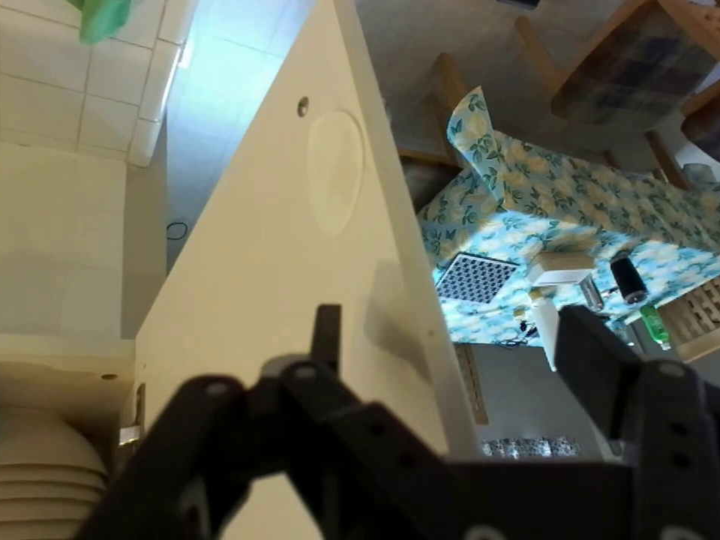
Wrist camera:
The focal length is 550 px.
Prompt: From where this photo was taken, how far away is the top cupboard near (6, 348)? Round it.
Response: 45 centimetres.

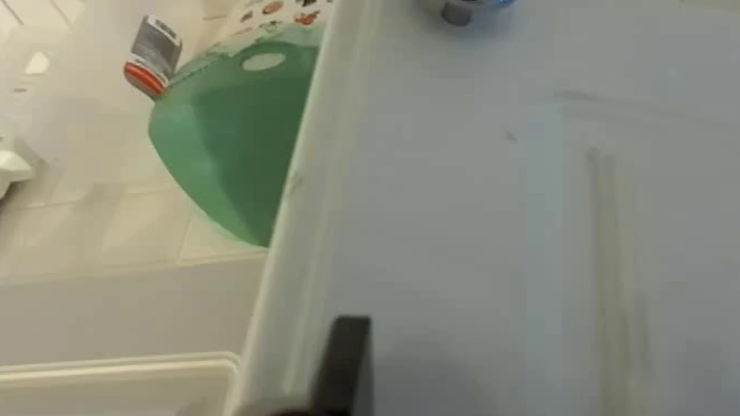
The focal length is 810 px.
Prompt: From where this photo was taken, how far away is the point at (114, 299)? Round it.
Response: 44 centimetres.

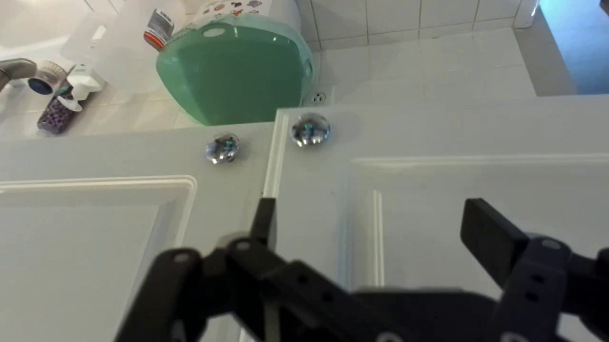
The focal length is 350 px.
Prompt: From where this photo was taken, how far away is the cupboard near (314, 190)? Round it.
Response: 26 centimetres.

